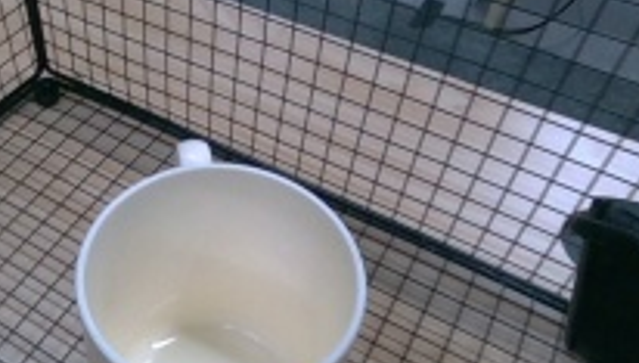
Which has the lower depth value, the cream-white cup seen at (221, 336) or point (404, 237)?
The cream-white cup seen at (221, 336).
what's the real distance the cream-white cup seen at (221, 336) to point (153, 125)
13.6 cm.
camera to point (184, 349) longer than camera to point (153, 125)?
No.
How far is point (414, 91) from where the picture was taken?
41.0 cm.
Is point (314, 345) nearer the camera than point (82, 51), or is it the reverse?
Point (314, 345).
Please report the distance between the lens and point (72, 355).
26.4 cm.
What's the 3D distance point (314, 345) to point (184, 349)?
6.0 cm.
